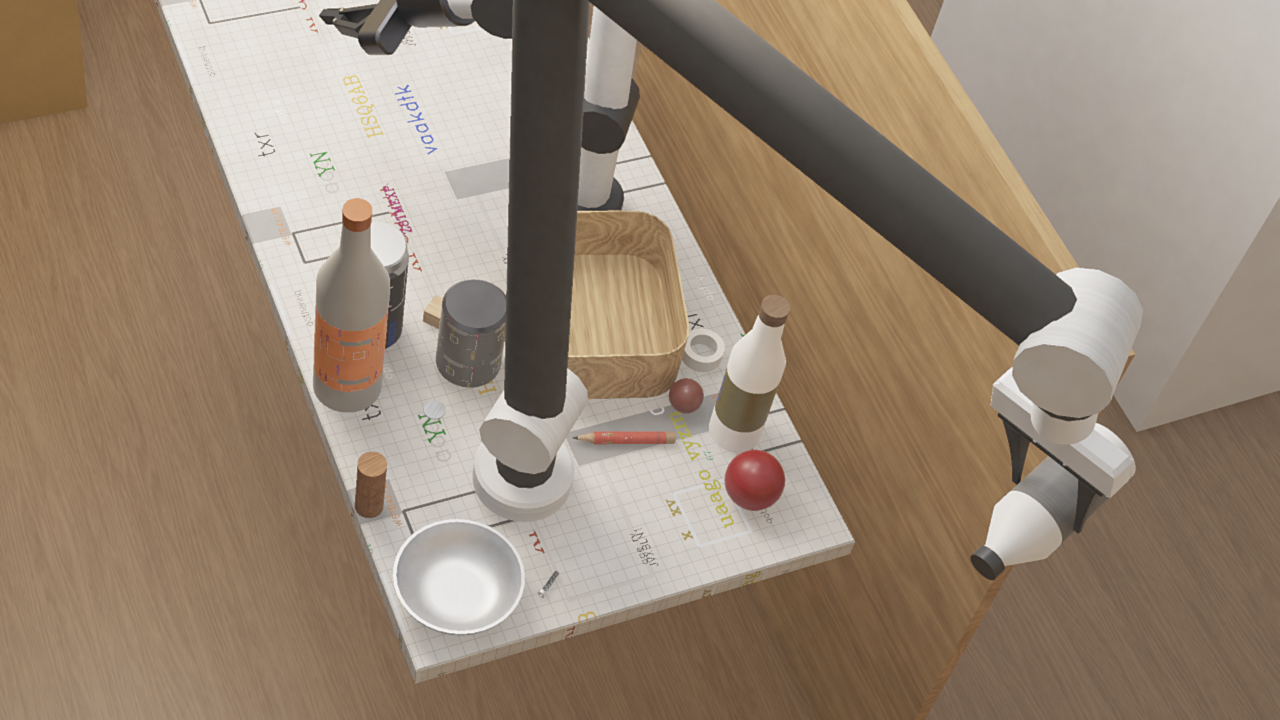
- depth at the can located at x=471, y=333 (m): 2.22
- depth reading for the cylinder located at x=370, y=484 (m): 2.13
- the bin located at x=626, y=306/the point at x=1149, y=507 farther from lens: point at x=1149, y=507
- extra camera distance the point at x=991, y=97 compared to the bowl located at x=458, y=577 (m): 1.55
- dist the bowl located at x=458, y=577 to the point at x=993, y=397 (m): 0.64
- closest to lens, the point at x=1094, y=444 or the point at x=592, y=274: point at x=1094, y=444
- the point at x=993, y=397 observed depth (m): 1.81
